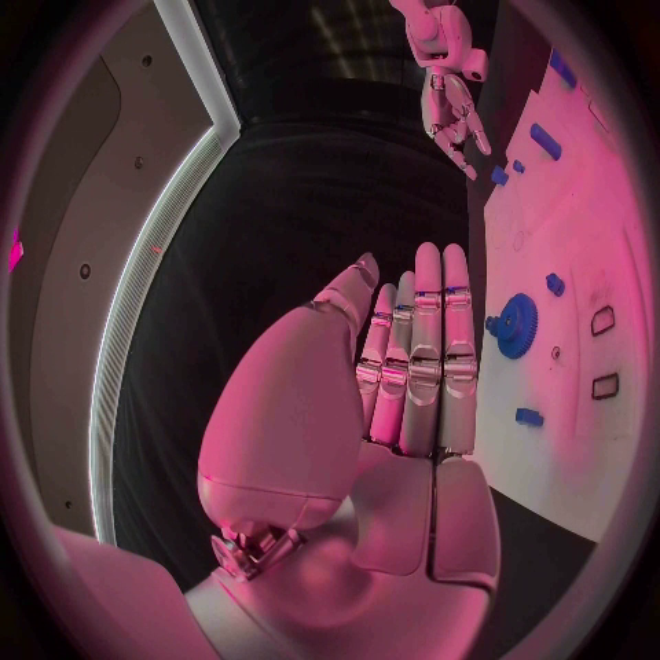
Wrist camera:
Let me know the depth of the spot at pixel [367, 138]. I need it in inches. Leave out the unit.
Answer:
31.1
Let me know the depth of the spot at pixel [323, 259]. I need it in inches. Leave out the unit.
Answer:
26.8
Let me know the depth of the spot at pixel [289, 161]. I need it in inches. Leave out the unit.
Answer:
32.3
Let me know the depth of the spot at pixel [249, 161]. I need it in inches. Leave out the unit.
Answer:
34.7
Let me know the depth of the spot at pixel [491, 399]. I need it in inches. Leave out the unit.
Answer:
7.2
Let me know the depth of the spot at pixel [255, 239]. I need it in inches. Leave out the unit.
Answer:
29.2
